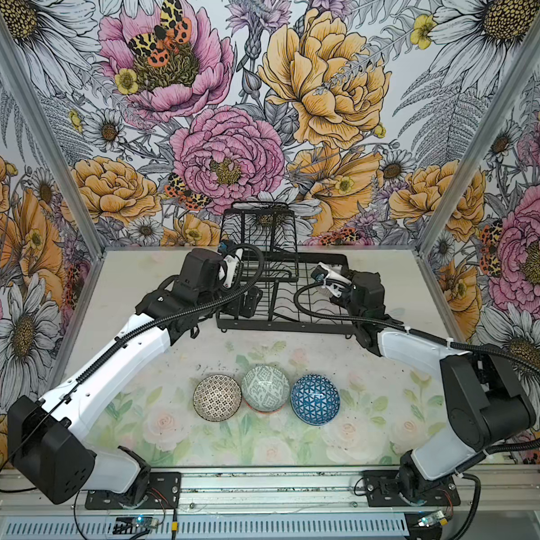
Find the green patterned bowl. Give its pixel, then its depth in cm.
(265, 389), 88.0 cm
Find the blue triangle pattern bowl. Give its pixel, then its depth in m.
(315, 400), 0.856 m
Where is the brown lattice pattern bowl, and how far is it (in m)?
(217, 398), 0.879 m
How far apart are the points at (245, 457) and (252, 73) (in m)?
0.93
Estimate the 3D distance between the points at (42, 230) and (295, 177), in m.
0.75
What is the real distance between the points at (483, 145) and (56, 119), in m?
1.17
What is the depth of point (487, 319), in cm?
96.2
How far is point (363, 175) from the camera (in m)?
1.05
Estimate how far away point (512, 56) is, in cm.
80.9
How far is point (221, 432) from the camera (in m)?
0.84
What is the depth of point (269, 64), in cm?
83.0
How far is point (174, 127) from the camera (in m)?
0.94
